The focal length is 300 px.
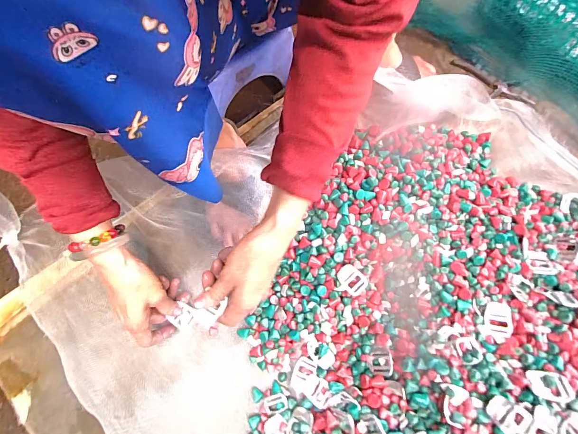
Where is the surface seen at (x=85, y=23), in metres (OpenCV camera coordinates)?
(-0.087, -0.083, 0.129)

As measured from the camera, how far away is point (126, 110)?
0.594ft

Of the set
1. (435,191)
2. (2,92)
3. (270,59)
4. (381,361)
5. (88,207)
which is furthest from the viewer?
(270,59)

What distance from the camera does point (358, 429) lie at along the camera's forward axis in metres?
0.35

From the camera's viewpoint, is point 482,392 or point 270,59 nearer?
point 482,392

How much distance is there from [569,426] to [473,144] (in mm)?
370

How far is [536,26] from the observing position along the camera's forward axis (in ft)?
1.64

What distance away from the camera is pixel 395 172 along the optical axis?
1.391 ft

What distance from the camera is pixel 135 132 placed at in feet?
0.64

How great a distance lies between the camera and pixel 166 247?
1.469ft

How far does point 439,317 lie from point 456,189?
0.598 feet

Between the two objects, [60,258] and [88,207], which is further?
[60,258]

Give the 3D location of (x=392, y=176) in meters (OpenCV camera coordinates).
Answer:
(0.144, -0.057, 0.421)

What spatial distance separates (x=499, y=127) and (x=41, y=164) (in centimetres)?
62.0

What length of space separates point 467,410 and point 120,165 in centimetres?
49.5

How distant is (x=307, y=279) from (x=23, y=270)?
14.26 inches

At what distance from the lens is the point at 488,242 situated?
1.386 feet

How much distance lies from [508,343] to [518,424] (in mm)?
90

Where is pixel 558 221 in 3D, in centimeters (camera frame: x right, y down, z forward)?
(39.7, 0.7, 44.4)

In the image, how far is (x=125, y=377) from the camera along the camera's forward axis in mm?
394

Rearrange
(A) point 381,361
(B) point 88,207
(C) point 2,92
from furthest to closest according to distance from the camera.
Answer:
1. (A) point 381,361
2. (B) point 88,207
3. (C) point 2,92

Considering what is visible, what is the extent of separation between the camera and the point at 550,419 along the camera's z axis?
0.30 metres

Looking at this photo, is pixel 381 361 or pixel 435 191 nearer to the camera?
pixel 381 361
